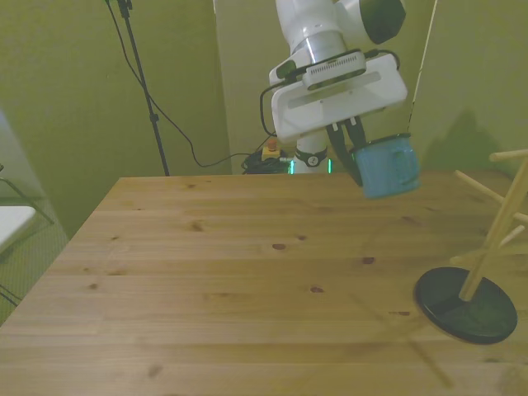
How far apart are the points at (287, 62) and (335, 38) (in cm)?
7.6
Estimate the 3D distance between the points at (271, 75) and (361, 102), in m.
0.14
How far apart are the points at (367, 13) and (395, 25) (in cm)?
5.1
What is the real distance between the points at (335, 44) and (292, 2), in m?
0.10
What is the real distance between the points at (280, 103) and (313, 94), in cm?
5.0
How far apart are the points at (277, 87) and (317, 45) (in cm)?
8.0
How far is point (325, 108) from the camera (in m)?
0.48
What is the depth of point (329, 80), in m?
0.49
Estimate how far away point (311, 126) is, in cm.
50.8
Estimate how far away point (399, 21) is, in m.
0.52
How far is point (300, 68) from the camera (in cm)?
47.6
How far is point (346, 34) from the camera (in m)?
0.54
